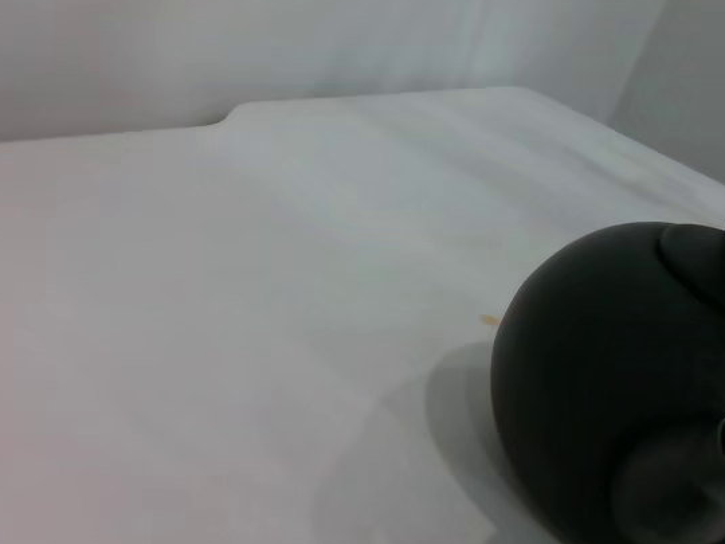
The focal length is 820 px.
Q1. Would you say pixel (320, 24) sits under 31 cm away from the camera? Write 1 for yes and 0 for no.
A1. 0

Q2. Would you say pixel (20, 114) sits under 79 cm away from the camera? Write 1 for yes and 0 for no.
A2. 1

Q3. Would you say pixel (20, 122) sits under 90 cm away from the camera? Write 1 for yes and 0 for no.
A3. 1

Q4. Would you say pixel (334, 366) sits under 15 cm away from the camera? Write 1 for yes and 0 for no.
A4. 0

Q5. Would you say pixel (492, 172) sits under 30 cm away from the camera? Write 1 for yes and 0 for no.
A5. 0

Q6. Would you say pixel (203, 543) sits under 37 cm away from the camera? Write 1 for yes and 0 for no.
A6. 1

